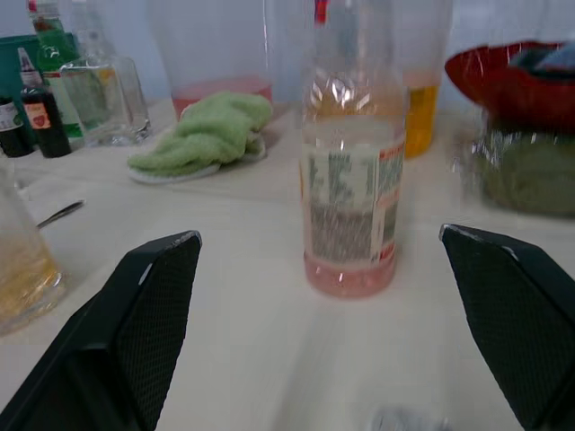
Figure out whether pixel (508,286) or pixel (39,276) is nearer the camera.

pixel (508,286)

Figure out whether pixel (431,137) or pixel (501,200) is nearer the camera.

pixel (501,200)

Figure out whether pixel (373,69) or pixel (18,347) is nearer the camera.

pixel (373,69)

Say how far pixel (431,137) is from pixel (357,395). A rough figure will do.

37 centimetres

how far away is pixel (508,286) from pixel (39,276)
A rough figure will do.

27 centimetres

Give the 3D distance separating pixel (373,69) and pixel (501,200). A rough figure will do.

21 centimetres

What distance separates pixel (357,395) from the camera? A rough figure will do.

17 centimetres

